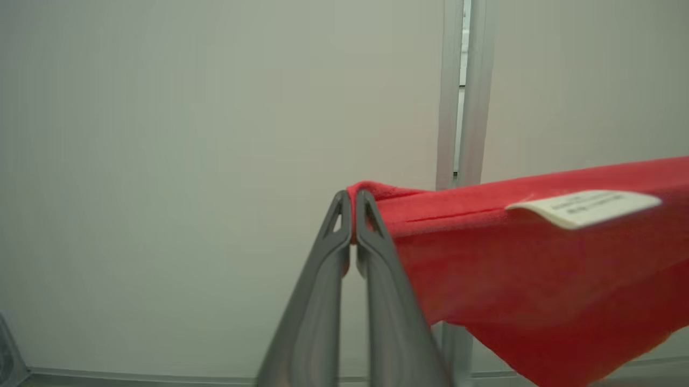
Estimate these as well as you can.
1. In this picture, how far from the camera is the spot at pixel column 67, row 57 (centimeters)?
42.2 cm.
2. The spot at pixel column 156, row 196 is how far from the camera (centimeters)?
48.9 cm.
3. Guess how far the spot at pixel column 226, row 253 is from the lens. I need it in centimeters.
51.5 cm.
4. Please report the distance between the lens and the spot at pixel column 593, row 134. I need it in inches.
17.2 in.
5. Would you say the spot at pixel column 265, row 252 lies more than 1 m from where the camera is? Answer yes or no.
No.
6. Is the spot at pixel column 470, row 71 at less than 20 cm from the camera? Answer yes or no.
No.
